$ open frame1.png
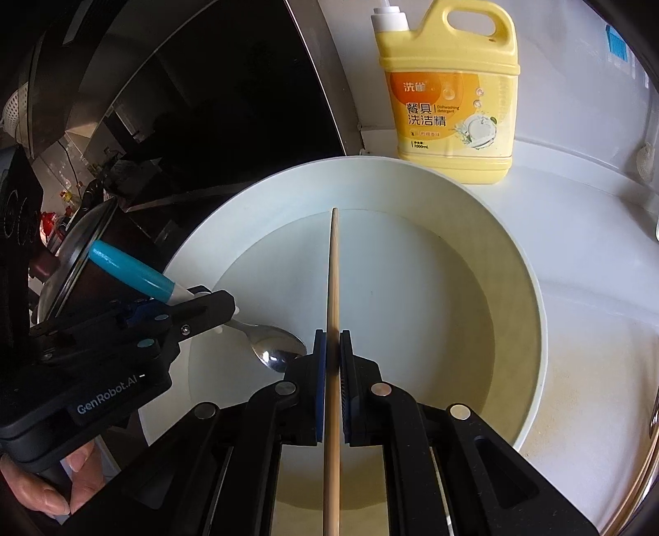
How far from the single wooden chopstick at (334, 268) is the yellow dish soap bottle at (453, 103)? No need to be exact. 19 centimeters
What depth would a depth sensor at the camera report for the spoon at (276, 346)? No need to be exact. 18 centimeters
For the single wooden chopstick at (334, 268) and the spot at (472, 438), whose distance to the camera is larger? The single wooden chopstick at (334, 268)
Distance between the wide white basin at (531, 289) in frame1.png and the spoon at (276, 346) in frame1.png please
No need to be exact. 17 centimeters
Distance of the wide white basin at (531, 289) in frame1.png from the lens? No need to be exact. 10 centimeters
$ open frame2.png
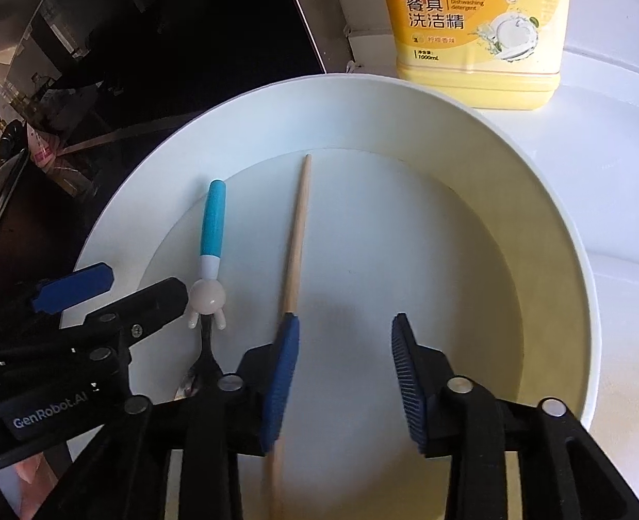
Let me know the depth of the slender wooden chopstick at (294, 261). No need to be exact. 18 centimeters
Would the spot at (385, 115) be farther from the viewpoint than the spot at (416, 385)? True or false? True
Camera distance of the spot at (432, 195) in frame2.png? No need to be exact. 17 centimeters
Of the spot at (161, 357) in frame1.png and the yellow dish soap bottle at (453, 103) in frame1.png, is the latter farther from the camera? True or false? True
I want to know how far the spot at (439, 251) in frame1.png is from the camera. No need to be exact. 19 centimeters
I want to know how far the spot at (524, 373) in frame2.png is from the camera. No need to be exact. 12 centimeters
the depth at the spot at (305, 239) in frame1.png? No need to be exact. 24 centimeters
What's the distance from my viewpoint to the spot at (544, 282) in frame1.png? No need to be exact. 16 centimeters
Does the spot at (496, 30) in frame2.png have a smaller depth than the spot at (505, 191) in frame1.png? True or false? True
